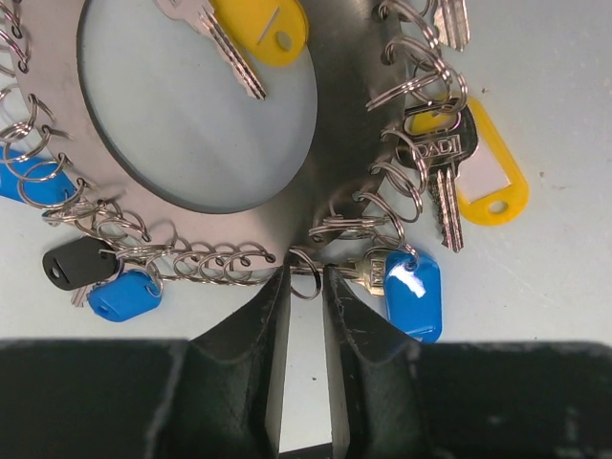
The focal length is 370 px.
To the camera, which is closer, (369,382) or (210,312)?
(369,382)

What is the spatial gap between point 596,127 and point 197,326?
18.2 cm

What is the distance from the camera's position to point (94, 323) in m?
0.207

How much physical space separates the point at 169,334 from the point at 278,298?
0.115m

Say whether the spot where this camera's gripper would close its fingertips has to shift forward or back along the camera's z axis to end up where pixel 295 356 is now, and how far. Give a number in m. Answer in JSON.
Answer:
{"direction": "forward", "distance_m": 0.037}

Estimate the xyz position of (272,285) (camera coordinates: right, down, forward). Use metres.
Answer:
(-0.012, 0.017, 0.123)

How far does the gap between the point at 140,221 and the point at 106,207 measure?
16 millimetres

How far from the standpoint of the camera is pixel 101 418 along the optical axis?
3.1 centimetres

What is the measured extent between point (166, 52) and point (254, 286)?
9.9 cm

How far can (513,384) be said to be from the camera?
0.106ft

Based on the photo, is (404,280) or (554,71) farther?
(404,280)

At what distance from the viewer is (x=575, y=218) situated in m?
0.125

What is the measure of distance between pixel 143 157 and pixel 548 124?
0.143 meters

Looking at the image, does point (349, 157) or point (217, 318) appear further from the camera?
point (217, 318)

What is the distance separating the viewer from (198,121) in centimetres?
13.6

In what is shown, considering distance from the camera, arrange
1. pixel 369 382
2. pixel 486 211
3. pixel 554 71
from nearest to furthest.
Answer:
pixel 369 382
pixel 554 71
pixel 486 211

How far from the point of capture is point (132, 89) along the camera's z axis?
0.135 m

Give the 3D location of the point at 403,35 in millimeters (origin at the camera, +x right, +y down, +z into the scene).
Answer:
(27, -56, 107)

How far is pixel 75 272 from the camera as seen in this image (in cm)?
18.3

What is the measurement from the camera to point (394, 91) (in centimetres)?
11.3

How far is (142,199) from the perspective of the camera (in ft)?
0.518

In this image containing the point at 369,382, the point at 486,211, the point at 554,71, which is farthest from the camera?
the point at 486,211

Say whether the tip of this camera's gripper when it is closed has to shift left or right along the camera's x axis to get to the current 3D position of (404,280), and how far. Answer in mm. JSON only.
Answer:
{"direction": "right", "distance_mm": 38}

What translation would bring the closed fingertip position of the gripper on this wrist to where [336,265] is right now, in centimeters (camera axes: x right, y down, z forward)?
(1.3, -0.4, 0.3)

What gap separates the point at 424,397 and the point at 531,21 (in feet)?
0.368

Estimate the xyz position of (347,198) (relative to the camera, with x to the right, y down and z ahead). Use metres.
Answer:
(0.014, -0.012, 0.135)

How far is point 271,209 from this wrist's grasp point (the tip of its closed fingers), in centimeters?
3.0
